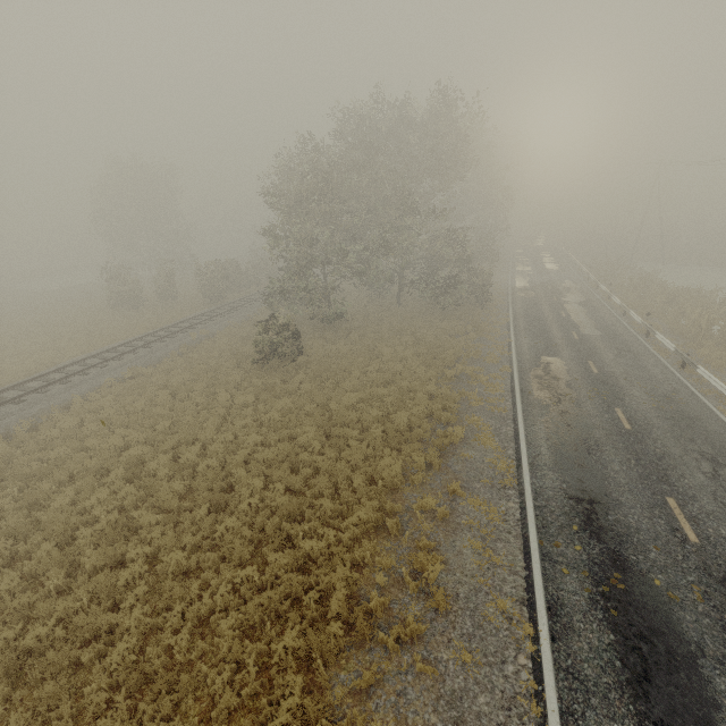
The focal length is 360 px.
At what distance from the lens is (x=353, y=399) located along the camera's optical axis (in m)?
15.9

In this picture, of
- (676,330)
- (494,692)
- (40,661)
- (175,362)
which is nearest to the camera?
(494,692)

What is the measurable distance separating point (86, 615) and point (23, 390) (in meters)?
14.6

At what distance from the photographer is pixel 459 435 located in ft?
42.5

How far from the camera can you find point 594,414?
14164 millimetres

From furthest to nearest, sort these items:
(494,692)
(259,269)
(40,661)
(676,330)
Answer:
1. (259,269)
2. (676,330)
3. (40,661)
4. (494,692)

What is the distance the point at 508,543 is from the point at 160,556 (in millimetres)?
8844

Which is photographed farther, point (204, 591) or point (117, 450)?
point (117, 450)

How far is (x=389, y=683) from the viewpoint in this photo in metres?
6.63

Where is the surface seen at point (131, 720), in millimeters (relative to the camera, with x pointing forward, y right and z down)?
(6188, -3954, 6100)

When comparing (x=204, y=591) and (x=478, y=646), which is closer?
(x=478, y=646)

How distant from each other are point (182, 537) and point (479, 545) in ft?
25.1

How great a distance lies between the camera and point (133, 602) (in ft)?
26.2

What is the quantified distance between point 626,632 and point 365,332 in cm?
1942

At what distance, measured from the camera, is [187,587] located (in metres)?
8.17

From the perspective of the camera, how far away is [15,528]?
9867 millimetres

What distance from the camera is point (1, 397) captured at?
55.5 feet

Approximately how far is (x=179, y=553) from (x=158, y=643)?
5.91 feet

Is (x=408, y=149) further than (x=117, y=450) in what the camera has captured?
Yes

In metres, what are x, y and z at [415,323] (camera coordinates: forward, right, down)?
(26.50, 3.85, -2.86)

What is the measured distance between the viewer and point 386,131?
2452cm

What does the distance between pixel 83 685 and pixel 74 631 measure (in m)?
1.25

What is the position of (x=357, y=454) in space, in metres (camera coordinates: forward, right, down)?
(12.32, -0.17, 3.10)
